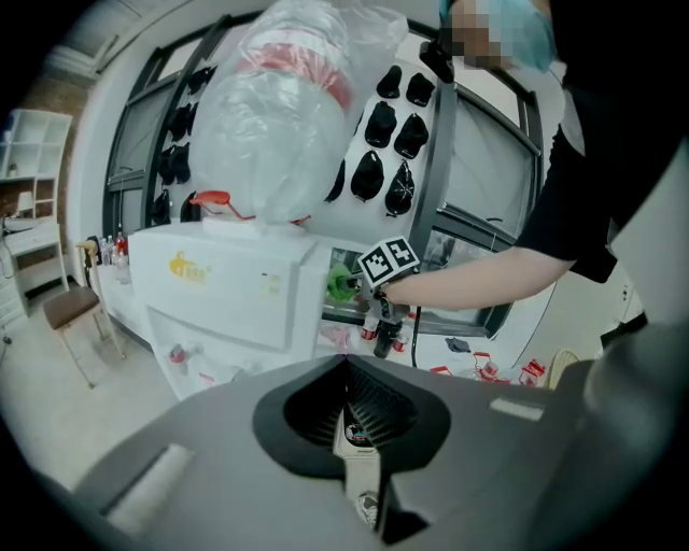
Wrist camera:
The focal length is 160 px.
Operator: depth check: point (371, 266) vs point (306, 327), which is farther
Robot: Point (371, 266).
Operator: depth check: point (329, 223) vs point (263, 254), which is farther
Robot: Point (329, 223).
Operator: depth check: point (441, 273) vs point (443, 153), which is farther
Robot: Point (443, 153).
